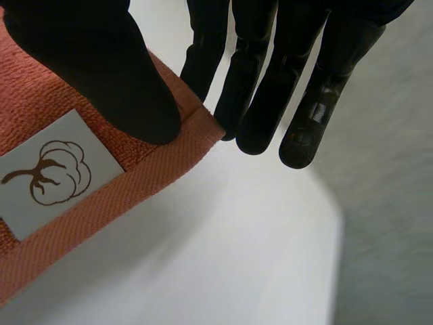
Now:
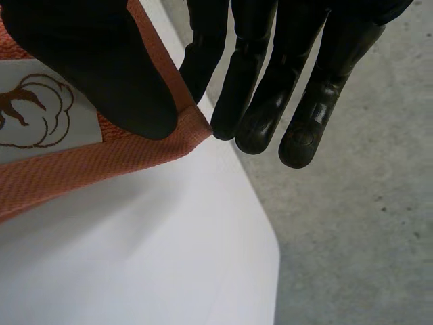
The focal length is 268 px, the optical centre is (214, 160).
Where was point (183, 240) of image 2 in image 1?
[254, 210]
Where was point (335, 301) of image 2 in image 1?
[404, 259]
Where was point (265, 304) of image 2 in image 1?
[327, 257]
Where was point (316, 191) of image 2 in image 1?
[369, 162]
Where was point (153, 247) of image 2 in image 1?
[235, 215]
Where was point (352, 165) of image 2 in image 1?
[400, 134]
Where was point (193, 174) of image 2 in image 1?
[255, 163]
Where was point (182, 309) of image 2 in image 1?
[259, 252]
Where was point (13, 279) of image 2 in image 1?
[170, 231]
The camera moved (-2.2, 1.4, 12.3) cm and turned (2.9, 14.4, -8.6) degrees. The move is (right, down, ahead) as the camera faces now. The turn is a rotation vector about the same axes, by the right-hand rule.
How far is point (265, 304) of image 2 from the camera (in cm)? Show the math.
Match in image 1: (327, 257)
Lens distortion: small
Without the rotation = (327, 257) rotated by (-2.9, -14.4, 8.6) degrees = (240, 276)
Disparity in y = 276 - 304 = -28 px
Pixels from centre = 276 - 160 = 116 px
Depth = (focal length * move down - pixels from centre * move ahead) / disparity = (268 * 1.4 - 116 * 12.3) / (-28) = (375.2 - 1426.8) / (-28) = -1051.6 / (-28) = 37.6 cm
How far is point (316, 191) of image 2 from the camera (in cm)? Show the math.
Match in image 1: (369, 162)
Lens distortion: small
Without the rotation = (369, 162) rotated by (-2.9, -14.4, 8.6) degrees = (287, 191)
Disparity in x = 287 - 316 = -29 px
Pixels from centre = 287 - 214 = 73 px
Depth = (focal length * move right - pixels from centre * move ahead) / disparity = (268 * (-2.2) - 73 * 12.3) / (-29) = (-589.6 - 897.9) / (-29) = -1487.5 / (-29) = 51.3 cm
